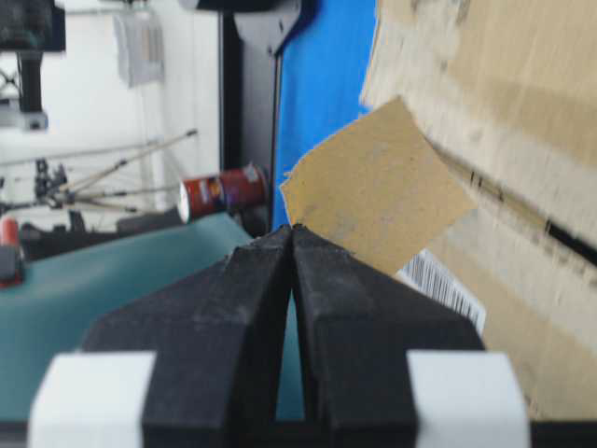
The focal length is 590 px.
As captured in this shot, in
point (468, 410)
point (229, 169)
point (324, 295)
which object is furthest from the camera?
point (229, 169)

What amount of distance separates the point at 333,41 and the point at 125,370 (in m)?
0.37

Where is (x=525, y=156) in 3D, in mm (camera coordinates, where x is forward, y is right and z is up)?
(171, 69, 18)

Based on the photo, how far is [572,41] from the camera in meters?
0.15

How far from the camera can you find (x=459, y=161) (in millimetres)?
198

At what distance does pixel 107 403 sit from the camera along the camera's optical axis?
61 millimetres

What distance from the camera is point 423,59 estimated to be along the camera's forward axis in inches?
8.06

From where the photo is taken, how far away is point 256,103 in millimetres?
577

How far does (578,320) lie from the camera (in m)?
0.16

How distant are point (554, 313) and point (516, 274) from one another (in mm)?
17

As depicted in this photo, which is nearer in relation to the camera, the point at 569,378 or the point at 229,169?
the point at 569,378

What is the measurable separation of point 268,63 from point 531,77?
0.39 metres

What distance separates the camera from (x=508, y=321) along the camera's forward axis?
191mm

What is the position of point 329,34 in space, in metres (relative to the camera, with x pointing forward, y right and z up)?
(0.412, 0.029, 0.128)

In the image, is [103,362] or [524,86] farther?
[524,86]

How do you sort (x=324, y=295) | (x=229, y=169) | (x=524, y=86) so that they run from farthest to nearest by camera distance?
1. (x=229, y=169)
2. (x=524, y=86)
3. (x=324, y=295)

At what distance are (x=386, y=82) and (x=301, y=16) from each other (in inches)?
9.43

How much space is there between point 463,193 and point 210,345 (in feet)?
0.48

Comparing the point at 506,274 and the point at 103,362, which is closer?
the point at 103,362

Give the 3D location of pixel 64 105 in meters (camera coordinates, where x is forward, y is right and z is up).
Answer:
(3.610, -1.359, 0.688)

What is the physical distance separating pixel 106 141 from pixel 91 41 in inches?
23.93

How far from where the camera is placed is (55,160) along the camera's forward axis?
11.899ft

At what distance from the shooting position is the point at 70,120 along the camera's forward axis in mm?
3644
